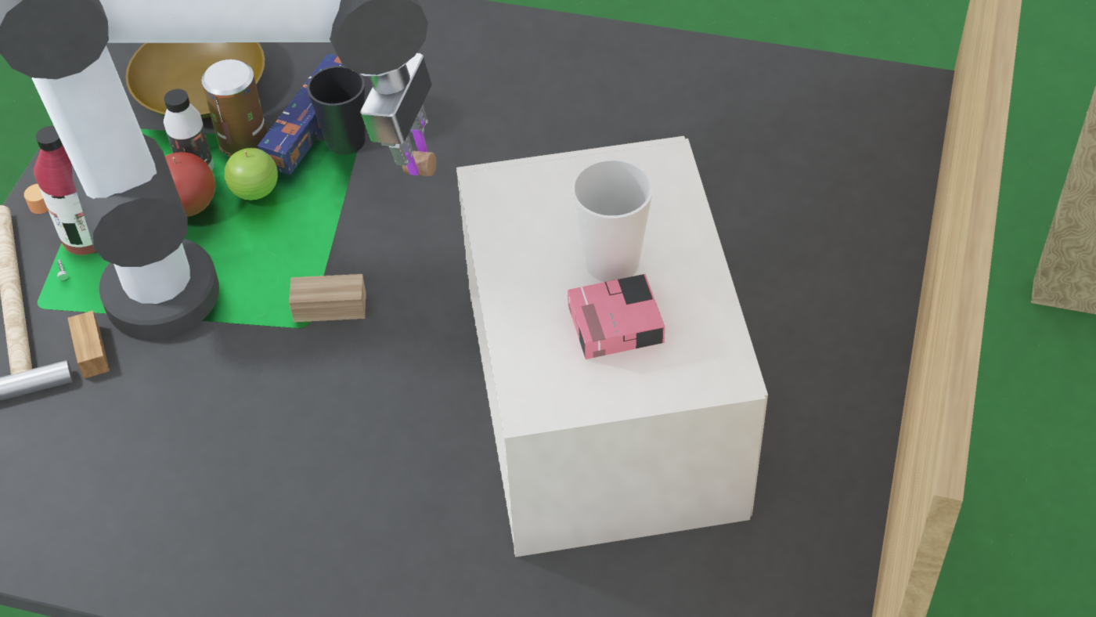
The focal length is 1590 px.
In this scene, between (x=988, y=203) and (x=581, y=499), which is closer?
(x=988, y=203)

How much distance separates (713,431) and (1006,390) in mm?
1426

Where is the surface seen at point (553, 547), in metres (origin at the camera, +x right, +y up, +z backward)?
(0.005, -0.258, -1.714)

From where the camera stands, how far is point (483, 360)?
1.874 meters

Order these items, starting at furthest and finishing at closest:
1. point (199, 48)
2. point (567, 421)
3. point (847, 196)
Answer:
point (199, 48)
point (847, 196)
point (567, 421)

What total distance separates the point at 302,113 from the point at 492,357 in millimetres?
643

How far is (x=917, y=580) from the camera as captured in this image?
47.17 inches

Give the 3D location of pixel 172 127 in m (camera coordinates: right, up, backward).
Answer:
(-0.476, 0.230, -2.018)

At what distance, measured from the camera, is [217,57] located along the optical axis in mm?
2225

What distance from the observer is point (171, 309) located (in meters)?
1.903

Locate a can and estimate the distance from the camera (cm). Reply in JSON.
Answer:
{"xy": [234, 106], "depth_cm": 203.1}

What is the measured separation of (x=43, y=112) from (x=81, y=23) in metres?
1.937

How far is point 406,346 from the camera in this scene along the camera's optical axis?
1.902m

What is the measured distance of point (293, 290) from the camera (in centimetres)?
191.4

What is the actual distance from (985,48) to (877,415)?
0.483 meters

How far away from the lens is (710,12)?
11.573 feet

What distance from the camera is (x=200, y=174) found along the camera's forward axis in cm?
200.2

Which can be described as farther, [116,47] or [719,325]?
[116,47]
